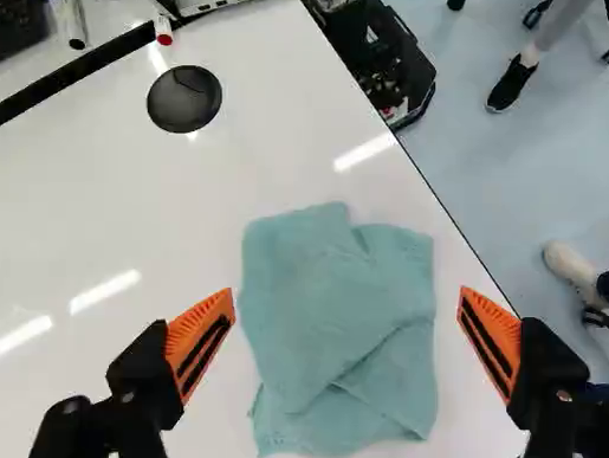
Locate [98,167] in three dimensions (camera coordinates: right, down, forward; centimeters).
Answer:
(-23.5, -7.1, 35.7)

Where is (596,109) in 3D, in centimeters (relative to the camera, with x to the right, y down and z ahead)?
(125.6, -51.9, 105.2)

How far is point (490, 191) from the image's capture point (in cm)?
105.1

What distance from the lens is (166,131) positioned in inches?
13.97

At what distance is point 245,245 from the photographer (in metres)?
0.308

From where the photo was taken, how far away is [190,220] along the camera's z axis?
1.075ft

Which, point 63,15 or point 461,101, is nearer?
point 63,15

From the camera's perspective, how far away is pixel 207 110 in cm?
35.1

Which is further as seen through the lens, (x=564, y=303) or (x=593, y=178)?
(x=593, y=178)

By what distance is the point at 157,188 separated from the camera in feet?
1.120

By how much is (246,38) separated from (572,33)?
166.2 cm

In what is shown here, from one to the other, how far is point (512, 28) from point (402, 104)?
2.392ft

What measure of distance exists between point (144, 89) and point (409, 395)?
1.450 ft

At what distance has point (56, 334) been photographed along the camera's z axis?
321 millimetres

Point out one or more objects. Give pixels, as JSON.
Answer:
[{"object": "towel", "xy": [337, 328]}]

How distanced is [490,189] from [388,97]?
54.7 cm

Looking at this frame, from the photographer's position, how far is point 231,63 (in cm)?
36.2

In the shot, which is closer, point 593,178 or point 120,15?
point 120,15
